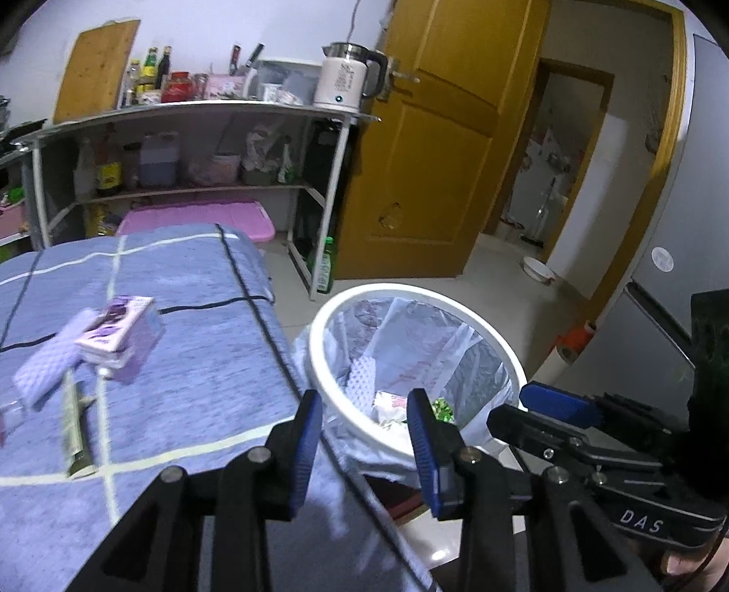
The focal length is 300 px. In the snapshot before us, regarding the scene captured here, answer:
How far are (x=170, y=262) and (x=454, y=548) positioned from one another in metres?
0.83

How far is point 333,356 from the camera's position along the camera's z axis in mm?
309

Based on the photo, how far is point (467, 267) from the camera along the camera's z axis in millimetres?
1885

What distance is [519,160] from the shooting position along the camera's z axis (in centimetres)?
241.0

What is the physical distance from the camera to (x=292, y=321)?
42.14 inches

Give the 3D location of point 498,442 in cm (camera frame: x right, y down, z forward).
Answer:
(11.8, 12.5, 21.9)

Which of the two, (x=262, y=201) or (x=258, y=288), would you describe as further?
(x=262, y=201)

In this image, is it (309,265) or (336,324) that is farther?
(309,265)

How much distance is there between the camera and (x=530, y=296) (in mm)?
1809

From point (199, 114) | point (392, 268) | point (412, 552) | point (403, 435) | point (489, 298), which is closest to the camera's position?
point (412, 552)

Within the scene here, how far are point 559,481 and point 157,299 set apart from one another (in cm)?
34.3

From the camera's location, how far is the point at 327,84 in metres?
0.73

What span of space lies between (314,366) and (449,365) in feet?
0.73

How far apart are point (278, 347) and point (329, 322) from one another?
0.07m

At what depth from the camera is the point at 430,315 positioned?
1.313ft

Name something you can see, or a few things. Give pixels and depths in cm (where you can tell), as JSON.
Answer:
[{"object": "metal shelf", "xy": [196, 146], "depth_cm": 98.8}, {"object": "pale purple foam sleeve", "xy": [50, 360]}, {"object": "green bottle", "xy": [324, 268], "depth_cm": 116.2}, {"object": "kettle", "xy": [347, 81], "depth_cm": 72.3}, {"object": "purple carton", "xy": [121, 331], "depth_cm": 17.4}, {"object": "pink bin", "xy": [196, 219]}]

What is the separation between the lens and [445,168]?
1.23 meters

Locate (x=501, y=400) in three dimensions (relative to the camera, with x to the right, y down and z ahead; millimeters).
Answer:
(156, 116, 299)
